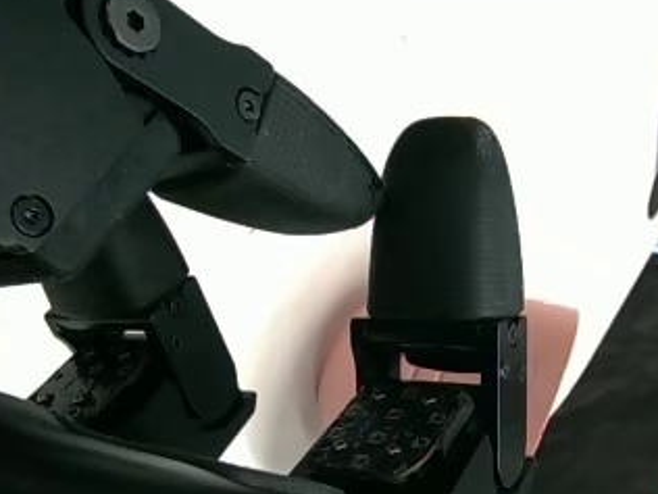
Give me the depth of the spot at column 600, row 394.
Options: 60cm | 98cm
98cm
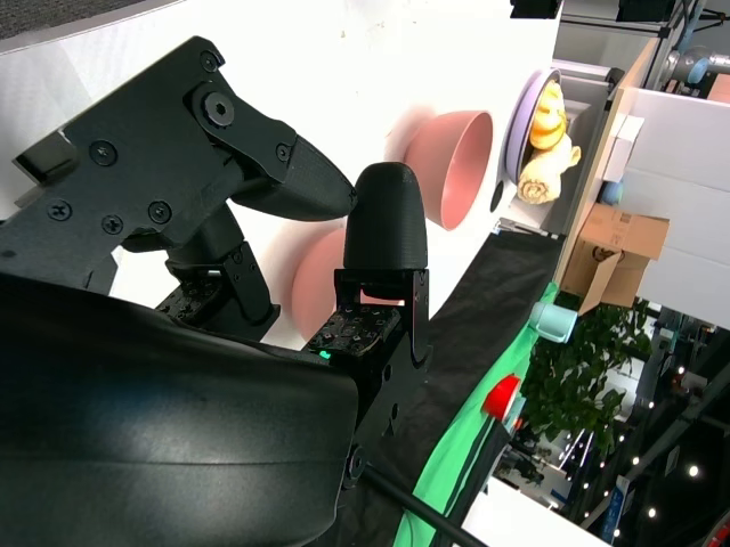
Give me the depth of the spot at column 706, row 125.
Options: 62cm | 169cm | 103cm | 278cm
169cm
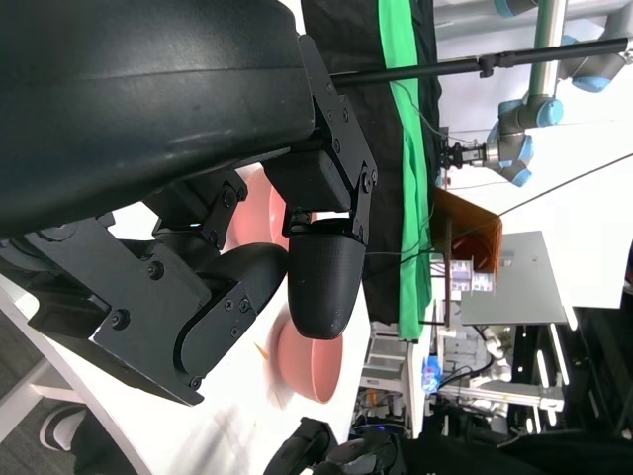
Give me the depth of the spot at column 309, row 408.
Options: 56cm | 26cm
56cm
